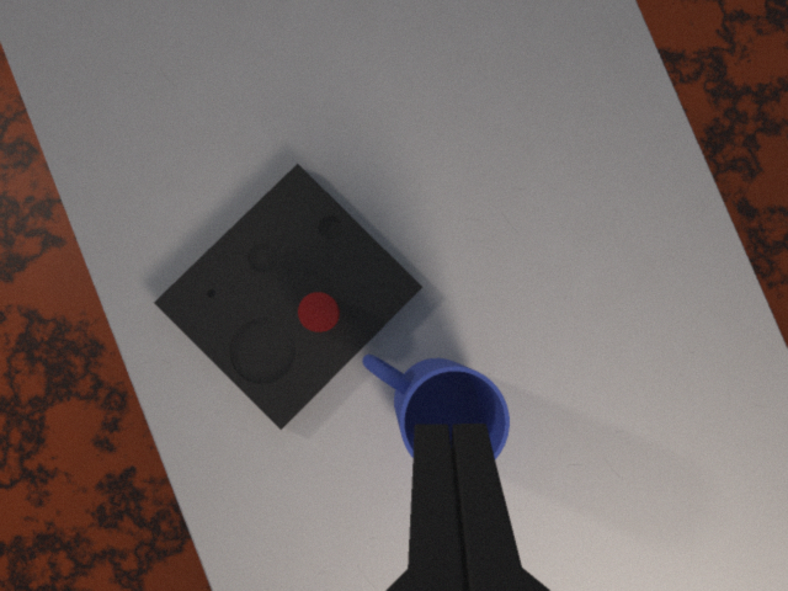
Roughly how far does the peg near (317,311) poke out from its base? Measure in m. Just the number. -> 0.02
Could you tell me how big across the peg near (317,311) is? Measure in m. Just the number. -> 0.03
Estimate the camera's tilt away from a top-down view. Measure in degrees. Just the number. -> 4
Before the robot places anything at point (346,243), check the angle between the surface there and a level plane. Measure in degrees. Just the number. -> 0
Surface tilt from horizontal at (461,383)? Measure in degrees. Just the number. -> 1
